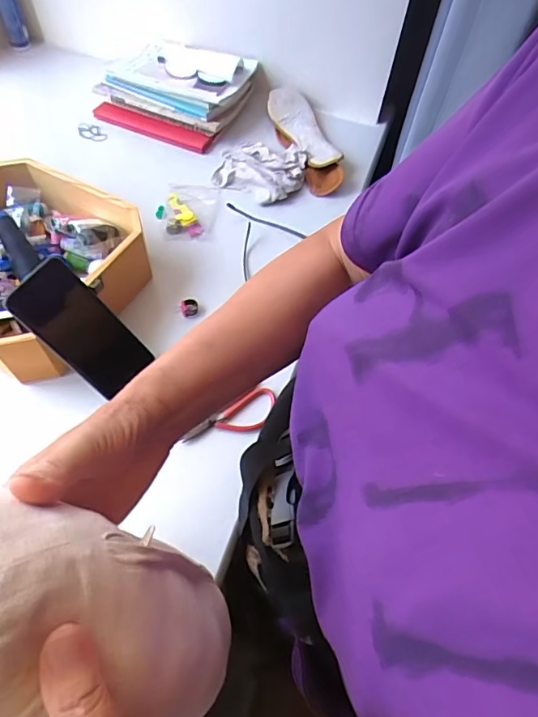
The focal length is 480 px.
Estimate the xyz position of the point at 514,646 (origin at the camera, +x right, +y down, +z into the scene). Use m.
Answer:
(0.096, 0.113, 0.186)

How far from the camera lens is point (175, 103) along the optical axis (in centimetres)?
80.4

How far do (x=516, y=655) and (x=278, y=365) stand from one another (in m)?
0.244

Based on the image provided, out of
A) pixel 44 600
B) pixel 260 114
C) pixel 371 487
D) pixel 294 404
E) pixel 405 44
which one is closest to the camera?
pixel 44 600

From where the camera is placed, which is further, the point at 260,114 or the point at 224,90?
the point at 260,114

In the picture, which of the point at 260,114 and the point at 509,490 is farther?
the point at 260,114

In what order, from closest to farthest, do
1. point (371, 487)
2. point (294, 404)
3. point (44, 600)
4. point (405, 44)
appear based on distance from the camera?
point (44, 600), point (371, 487), point (294, 404), point (405, 44)

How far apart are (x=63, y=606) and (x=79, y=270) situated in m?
0.547

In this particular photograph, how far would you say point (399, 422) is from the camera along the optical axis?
0.812 feet

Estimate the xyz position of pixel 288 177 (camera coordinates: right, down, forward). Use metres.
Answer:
(0.030, -0.287, 0.756)

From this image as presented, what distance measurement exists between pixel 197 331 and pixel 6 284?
0.390m

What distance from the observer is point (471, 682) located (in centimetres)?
20.4

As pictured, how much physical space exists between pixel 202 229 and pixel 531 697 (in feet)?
2.118

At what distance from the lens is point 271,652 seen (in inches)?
49.67

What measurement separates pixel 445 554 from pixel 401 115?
837 mm

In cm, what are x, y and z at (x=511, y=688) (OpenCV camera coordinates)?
(9.7, 13.2, 19.0)

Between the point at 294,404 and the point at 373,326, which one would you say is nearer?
the point at 373,326

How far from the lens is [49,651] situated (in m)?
0.178

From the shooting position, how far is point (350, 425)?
283 mm

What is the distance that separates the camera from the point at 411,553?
234 mm

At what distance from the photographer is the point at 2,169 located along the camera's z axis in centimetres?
63.6

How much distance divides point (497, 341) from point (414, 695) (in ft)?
0.554

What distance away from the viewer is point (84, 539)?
0.212 m
